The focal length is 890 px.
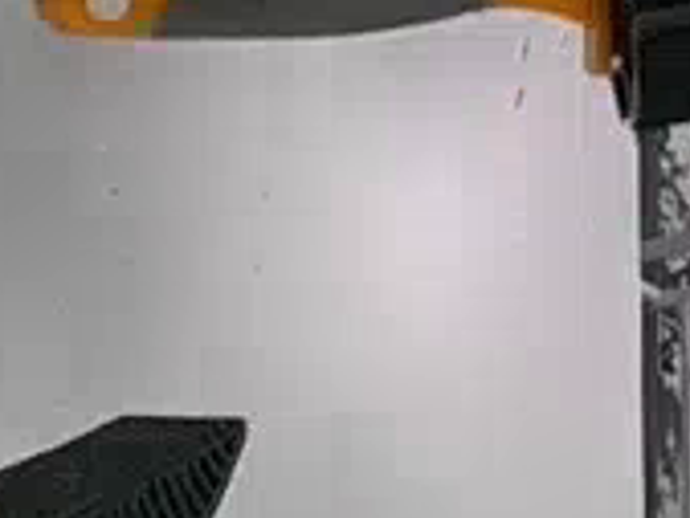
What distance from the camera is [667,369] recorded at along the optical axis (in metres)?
2.02

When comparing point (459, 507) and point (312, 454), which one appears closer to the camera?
point (312, 454)

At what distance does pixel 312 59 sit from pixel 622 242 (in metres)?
0.28

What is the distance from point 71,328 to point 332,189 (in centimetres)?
14.2

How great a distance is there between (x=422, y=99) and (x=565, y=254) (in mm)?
144

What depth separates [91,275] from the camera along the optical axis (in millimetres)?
366

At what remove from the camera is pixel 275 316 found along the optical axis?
416 mm

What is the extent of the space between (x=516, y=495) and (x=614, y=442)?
0.10 metres

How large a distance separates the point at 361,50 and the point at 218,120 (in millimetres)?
104

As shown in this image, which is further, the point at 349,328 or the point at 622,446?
the point at 622,446

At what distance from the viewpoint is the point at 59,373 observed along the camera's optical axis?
0.35 metres

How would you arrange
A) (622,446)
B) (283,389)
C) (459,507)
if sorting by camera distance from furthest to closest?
(622,446) > (459,507) > (283,389)

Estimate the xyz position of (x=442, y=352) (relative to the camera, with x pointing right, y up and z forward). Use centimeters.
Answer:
(5.3, -5.0, 47.8)

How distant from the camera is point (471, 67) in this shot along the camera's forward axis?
540mm

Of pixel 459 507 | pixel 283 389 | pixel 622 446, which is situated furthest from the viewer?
pixel 622 446

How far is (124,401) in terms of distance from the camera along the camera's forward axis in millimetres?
367

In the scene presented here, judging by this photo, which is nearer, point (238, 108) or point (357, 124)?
point (238, 108)

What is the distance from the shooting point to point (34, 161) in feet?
1.18

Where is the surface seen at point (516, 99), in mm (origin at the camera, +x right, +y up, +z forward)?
(110, 103, 562)

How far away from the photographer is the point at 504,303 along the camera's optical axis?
51.7cm

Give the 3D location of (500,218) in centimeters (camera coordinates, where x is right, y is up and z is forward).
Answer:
(9.3, 2.4, 53.0)

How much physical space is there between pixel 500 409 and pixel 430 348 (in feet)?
0.20

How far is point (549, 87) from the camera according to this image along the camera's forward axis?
1.928ft
